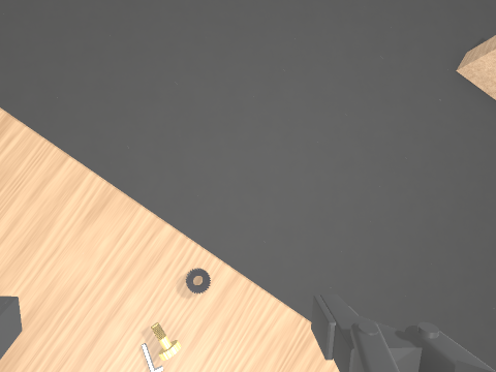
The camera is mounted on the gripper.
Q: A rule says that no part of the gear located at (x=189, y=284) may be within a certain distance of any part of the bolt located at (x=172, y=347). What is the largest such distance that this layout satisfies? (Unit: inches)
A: 2
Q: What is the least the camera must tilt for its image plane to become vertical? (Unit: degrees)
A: 75
